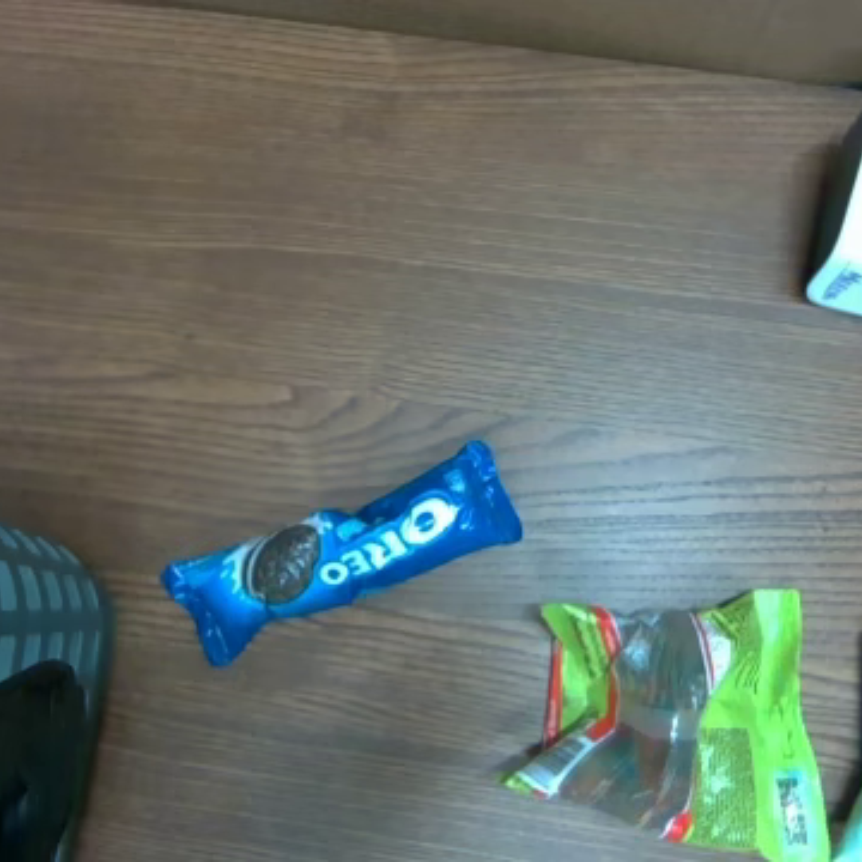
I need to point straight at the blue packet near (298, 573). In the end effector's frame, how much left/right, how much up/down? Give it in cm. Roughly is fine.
10 cm to the left; 18 cm down.
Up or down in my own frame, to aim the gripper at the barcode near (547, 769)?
Down.
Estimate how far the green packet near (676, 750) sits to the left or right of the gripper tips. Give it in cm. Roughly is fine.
10 cm to the right.
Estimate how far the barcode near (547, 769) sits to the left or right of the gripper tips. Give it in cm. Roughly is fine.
3 cm to the right.
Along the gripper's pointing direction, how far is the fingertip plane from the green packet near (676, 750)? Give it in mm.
202 mm.
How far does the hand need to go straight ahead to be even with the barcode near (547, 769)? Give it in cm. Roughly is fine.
21 cm.
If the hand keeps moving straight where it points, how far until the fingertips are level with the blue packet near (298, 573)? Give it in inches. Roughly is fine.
11 in.
